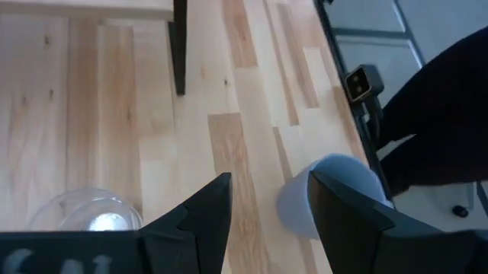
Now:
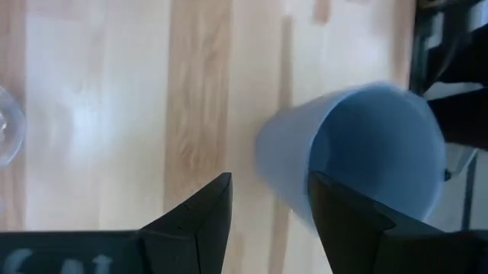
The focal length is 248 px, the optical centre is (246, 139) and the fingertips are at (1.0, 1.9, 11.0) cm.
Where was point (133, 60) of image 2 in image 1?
[196, 172]
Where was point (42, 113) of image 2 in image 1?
[150, 214]
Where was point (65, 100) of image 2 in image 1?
[162, 204]
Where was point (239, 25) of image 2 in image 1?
[249, 138]
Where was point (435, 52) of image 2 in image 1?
[370, 123]
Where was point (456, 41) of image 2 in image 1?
[376, 116]
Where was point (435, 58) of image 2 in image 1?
[371, 127]
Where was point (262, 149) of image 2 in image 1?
[282, 209]
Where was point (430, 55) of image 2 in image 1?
[368, 126]
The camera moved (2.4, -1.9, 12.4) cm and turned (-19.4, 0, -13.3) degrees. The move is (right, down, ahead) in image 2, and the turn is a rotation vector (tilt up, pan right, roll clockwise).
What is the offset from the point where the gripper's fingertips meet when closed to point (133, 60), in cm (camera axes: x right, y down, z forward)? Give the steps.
Match in image 1: (196, 172)
Lens distortion: small
Corrected for the turn = (196, 172) rotated by (19.4, 0, 13.3) degrees = (199, 75)
Shift in x = 199 - 133 = 66 px
Pixels from centre = 199 - 246 = -47 px
Depth = (focal length · move right - pixels from centre · move ahead) / shift = (248 · 2.4 - (-47) · 12.4) / 66 = (595.2 - (-582.8)) / 66 = 1178 / 66 = 17.8 cm
Right of the camera = (x - centre x) · depth / focal length = (133 - 246) · 17.8 / 248 = -8.1 cm
Down from the camera = (y - centre y) · depth / focal length = (60 - 139) · 17.8 / 248 = -5.7 cm
Offset = (right, down, depth) - fingertips = (-8.1, -5.7, 17.8) - (1.0, 1.9, 11.0) = (-9.1, -7.6, 6.8) cm
Would the fingertips close on that exact spot? no
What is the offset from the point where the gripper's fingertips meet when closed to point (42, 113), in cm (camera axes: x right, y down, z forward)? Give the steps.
Match in image 1: (150, 214)
Lens distortion: small
Corrected for the turn = (150, 214) rotated by (19.4, 0, 13.3) degrees = (148, 105)
Shift in x = 148 - 42 = 106 px
Pixels from centre = 148 - 246 = -98 px
Depth = (focal length · move right - pixels from centre · move ahead) / shift = (248 · 2.4 - (-98) · 12.4) / 106 = (595.2 - (-1215.2)) / 106 = 1810.4 / 106 = 17.1 cm
Right of the camera ≈ -14.3 cm
Down from the camera ≈ -1.9 cm
Offset = (right, down, depth) - fingertips = (-14.3, -1.9, 17.1) - (1.0, 1.9, 11.0) = (-15.3, -3.8, 6.1) cm
Would the fingertips close on that exact spot? no
